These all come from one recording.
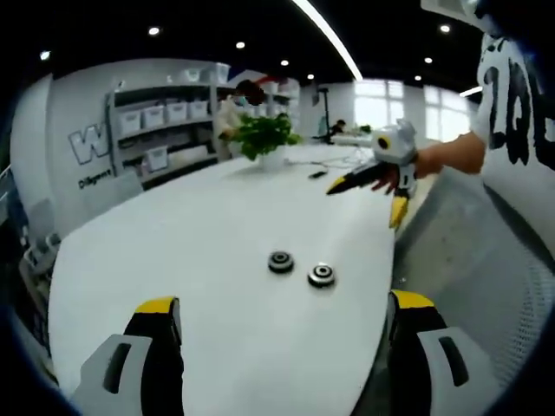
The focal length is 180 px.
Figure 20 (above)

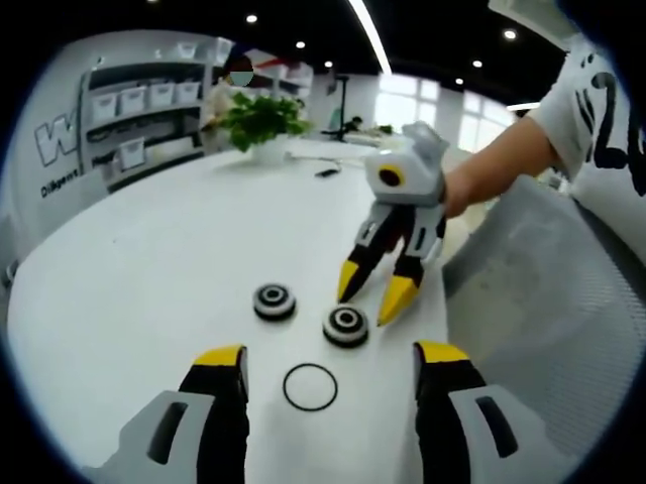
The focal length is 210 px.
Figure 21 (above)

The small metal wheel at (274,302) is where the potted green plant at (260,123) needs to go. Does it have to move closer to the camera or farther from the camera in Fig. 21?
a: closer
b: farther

a: closer

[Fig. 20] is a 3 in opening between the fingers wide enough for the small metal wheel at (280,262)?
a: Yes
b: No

a: Yes

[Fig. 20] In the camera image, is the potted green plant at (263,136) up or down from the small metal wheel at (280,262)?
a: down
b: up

b: up

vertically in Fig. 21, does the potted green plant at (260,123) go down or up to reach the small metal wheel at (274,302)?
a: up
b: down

b: down

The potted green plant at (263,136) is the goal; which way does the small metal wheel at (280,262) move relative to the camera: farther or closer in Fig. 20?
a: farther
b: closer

a: farther

